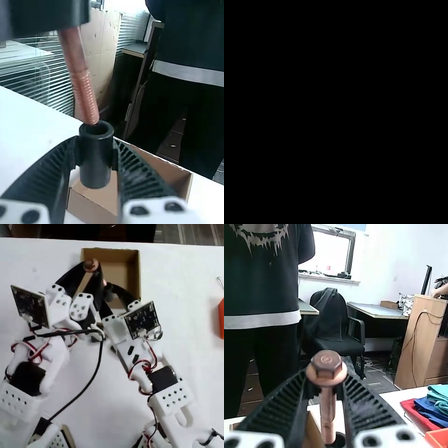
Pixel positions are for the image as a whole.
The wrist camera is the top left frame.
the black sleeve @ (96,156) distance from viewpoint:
122 mm
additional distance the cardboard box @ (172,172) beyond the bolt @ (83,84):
281 mm
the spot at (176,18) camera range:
747 mm
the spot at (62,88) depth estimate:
1091 mm
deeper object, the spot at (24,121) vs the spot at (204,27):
the spot at (204,27)
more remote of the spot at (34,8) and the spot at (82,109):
the spot at (82,109)
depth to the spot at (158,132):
950 mm
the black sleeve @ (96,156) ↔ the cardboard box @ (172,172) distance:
295 mm
